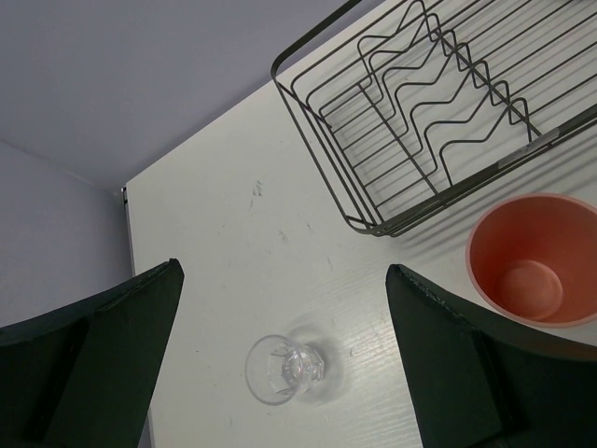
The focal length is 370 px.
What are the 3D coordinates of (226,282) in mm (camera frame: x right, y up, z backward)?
(-96, -75, -493)

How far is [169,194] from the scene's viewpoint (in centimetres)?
60.4

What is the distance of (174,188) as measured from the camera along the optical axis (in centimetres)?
60.3

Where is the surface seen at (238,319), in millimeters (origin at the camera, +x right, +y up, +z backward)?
(-75, -119, -466)

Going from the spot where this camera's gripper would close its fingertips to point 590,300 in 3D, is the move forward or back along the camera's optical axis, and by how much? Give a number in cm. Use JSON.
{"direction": "forward", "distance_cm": 9.7}

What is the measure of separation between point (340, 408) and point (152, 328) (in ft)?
1.02

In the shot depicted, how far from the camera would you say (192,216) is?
1.846 feet

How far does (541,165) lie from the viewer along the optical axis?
359 mm

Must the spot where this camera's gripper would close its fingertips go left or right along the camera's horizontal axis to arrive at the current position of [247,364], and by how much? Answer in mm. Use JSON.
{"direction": "left", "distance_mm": 47}

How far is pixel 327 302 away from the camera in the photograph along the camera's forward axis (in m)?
0.42

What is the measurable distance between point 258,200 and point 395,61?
0.855 ft

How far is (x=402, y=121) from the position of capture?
445 millimetres

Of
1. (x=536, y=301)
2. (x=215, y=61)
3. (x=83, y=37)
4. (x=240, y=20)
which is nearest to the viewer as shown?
(x=536, y=301)

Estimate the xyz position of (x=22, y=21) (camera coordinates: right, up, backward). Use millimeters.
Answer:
(-311, 233, -410)

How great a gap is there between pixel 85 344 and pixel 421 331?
0.09m

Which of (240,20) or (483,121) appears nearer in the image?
(483,121)

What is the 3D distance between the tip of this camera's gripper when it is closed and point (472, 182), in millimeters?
211

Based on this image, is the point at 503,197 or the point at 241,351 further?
the point at 241,351

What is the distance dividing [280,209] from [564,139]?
0.32m

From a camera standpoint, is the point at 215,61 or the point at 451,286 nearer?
the point at 451,286

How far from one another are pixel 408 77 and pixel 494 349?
1.507ft

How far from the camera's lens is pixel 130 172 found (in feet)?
2.18

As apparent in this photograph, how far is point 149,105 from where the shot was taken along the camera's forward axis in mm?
558

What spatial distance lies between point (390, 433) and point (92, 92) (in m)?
0.56

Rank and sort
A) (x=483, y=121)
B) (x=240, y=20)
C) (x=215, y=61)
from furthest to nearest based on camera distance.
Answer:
(x=215, y=61) → (x=240, y=20) → (x=483, y=121)

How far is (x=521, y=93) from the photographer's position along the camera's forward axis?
1.275 feet

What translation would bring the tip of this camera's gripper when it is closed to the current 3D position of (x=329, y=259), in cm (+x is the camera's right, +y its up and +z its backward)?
(4.5, -2.2, -28.5)
